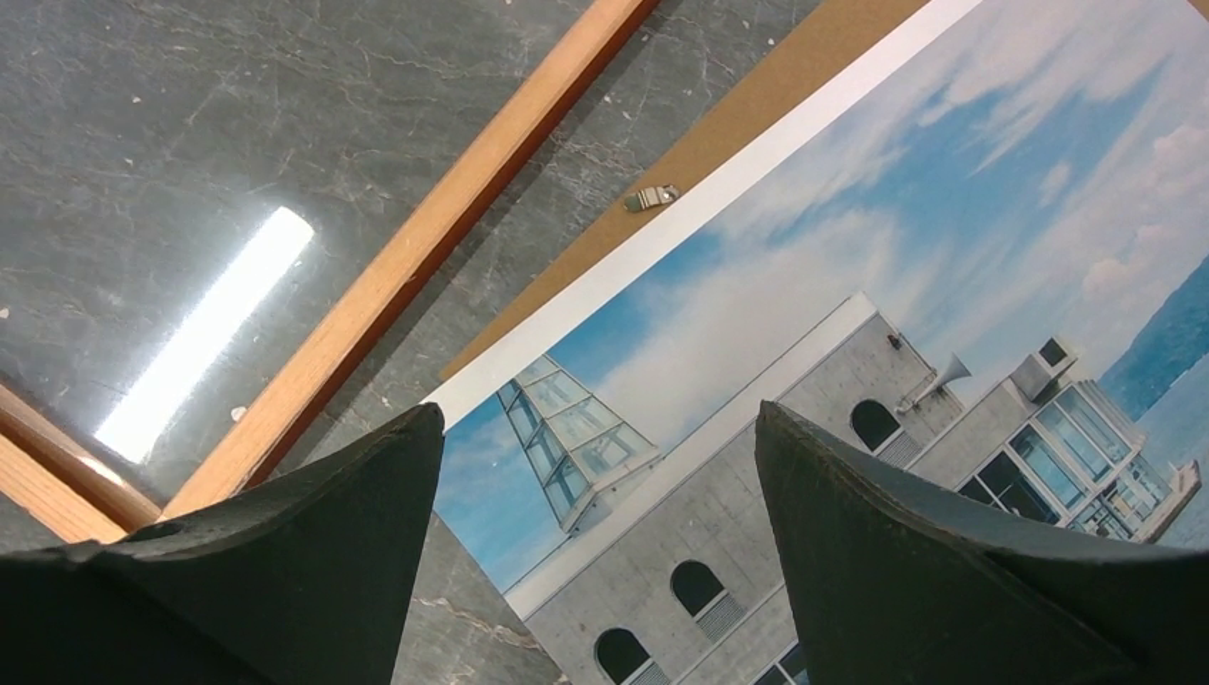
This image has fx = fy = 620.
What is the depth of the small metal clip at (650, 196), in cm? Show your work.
True span ≈ 2.3 cm
Edge pixels: (623, 204), (677, 190)
Apparent span = sqrt((677 - 623)^2 + (204 - 190)^2) = 56 px
Depth = focal length * true span / apparent span = 620 * 2.3 / 56 = 25.5 cm
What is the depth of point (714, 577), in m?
0.232
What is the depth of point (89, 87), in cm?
24.7
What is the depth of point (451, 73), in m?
0.257
